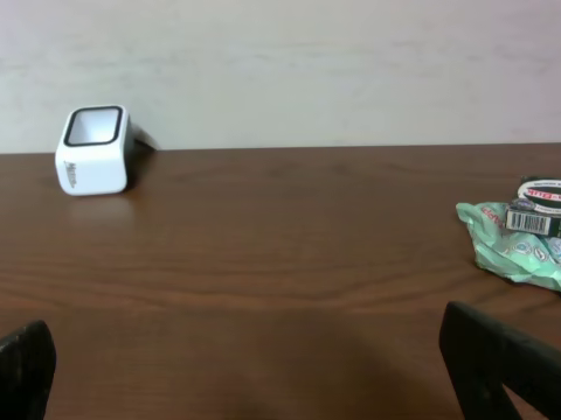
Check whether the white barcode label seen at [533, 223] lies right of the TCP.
yes
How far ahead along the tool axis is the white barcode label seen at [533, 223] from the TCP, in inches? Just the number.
8.8
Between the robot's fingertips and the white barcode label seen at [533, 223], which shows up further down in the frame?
the robot's fingertips
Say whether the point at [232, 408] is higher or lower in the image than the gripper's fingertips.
lower
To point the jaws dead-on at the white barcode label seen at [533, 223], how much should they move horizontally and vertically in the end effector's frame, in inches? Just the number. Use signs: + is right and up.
(10.2, -3.1)
